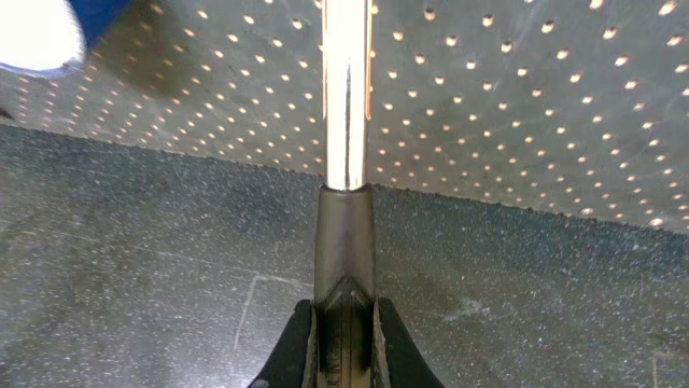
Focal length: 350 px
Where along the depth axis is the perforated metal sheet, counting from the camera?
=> roughly 193 mm
